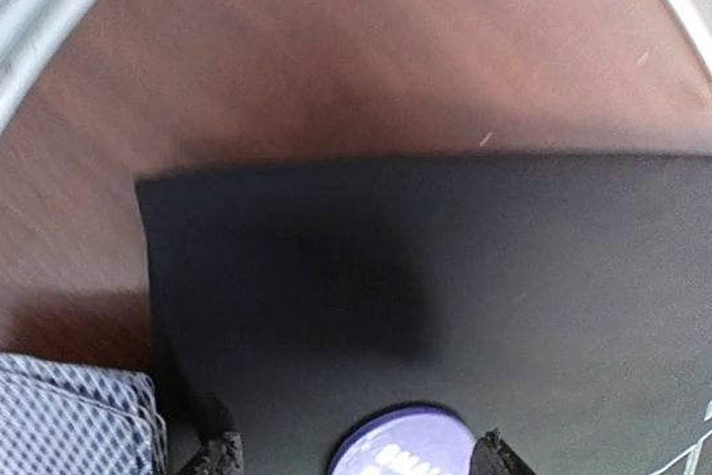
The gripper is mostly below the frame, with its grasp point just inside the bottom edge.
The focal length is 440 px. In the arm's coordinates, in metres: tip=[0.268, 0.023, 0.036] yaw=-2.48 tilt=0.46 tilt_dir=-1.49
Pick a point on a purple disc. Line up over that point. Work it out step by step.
Purple disc: at (399, 474)
Going straight down, the gripper lands at: (338, 422)
Gap right in the image ≈ 0.018 m
Gap up in the image ≈ -0.021 m
Image right, in the arm's axes = (cos(yaw), sin(yaw)) = (cos(-2.48), sin(-2.48)) = (-0.789, -0.614)
Image up, in the arm's axes = (-sin(yaw), cos(yaw)) = (0.614, -0.789)
Move = gap right · image right + gap up · image up = 0.018 · (-0.789, -0.614) + (-0.021) · (0.614, -0.789) = (-0.027, 0.006) m
Goal = tip + move = (0.268, 0.023) + (-0.027, 0.006) = (0.241, 0.029) m
Length of the move = √((-0.027)² + 0.006²) = 0.028 m
Lined up before moving (within 0.02 m)? 0.028 ≥ 0.02, so no
